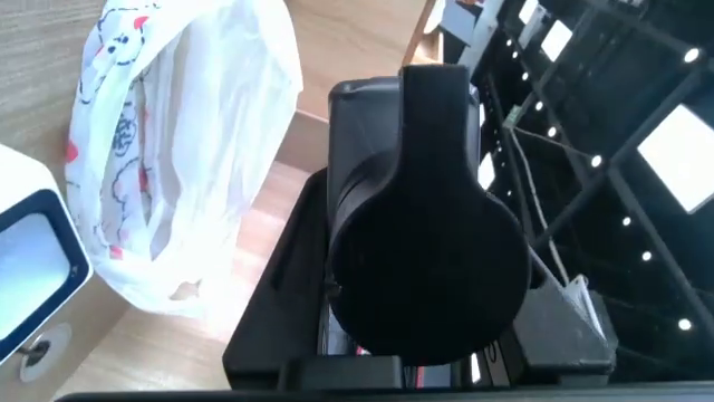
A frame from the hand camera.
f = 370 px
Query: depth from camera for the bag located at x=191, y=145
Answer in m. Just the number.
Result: 0.437
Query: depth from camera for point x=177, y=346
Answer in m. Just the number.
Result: 0.494
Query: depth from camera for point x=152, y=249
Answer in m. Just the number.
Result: 0.465
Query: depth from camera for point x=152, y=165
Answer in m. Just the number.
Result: 0.425
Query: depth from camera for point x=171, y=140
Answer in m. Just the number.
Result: 0.429
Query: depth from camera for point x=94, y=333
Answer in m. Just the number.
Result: 0.449
